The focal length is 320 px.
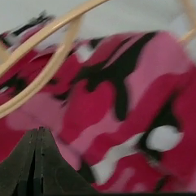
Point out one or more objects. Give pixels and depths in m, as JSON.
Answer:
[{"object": "fabric", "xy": [179, 108], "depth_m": 0.332}]

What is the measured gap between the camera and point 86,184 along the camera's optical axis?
0.279ft

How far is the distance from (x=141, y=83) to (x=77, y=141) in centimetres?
9.1

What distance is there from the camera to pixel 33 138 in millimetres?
127

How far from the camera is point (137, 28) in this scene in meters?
0.479

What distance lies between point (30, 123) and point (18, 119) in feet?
0.054

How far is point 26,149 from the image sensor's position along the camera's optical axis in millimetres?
112

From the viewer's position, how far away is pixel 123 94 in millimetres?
337

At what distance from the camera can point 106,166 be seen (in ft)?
1.093

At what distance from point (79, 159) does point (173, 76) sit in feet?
0.414

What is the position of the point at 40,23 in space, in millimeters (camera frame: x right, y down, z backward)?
(-100, -129, -545)

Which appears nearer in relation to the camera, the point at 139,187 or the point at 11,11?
the point at 139,187

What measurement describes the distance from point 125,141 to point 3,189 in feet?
0.872

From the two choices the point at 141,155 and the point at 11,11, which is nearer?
the point at 141,155

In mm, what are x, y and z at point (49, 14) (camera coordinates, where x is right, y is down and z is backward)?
(-84, -146, -555)

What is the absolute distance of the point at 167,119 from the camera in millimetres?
334

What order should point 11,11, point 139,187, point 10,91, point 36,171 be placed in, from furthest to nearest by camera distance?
1. point 11,11
2. point 10,91
3. point 139,187
4. point 36,171

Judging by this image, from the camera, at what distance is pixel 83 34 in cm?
50.5
